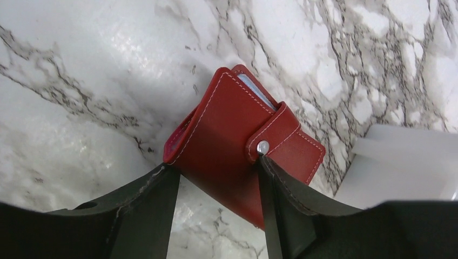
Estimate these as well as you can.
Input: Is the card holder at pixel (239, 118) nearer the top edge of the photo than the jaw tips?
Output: Yes.
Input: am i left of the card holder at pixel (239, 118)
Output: yes
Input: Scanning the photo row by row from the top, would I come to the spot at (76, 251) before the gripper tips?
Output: No.
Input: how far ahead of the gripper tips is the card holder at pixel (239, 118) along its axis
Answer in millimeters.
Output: 14 millimeters ahead.
